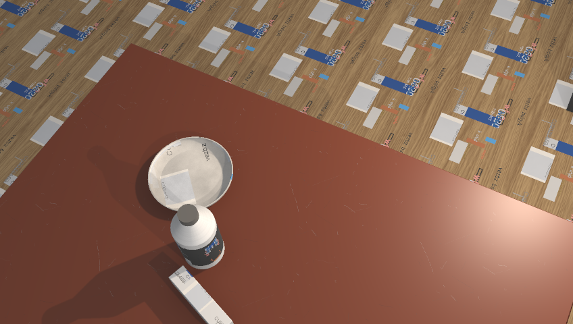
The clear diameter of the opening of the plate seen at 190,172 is 15 cm.
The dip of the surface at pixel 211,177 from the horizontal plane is 0°.
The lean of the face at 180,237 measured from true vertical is 37°.
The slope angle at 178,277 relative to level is 0°.
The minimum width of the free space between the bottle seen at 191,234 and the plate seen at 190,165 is 3 cm.
